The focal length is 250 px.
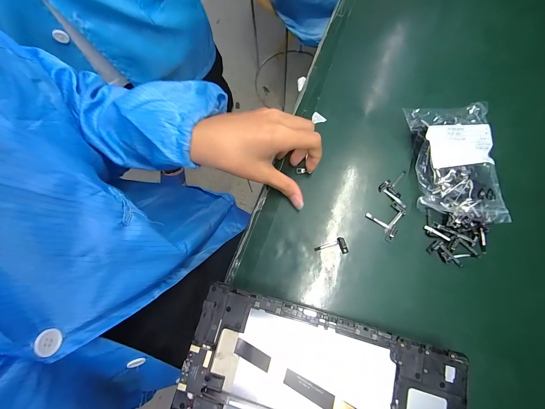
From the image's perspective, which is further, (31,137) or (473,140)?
(473,140)

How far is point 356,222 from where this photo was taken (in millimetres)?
287

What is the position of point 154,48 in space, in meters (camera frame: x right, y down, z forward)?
(-0.217, -0.286, 0.466)

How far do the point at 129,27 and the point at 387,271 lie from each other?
530 mm

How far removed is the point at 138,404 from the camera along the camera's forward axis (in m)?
0.420

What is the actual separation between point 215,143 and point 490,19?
446 mm

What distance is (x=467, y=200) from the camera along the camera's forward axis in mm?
266

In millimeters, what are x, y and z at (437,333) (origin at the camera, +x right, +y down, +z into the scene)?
(162, 126, 248)

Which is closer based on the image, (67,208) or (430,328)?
(67,208)

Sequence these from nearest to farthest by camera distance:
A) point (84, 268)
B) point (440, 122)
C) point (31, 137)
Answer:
point (31, 137)
point (84, 268)
point (440, 122)

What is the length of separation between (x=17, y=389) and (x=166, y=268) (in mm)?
131

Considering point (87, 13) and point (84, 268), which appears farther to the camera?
point (87, 13)

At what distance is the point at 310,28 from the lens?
2.427ft

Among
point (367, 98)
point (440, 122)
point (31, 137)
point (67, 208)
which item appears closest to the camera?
point (31, 137)

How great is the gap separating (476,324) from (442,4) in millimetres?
455

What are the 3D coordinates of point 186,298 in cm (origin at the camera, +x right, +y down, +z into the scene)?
(-12.8, 14.0, 37.7)

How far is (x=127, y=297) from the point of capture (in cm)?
24.8

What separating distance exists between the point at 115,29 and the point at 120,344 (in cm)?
46.2

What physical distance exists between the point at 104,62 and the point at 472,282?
2.051ft

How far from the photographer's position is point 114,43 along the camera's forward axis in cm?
42.5

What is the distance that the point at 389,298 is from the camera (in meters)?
0.262

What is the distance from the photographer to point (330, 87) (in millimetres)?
342

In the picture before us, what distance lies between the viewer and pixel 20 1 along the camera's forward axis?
0.335 meters
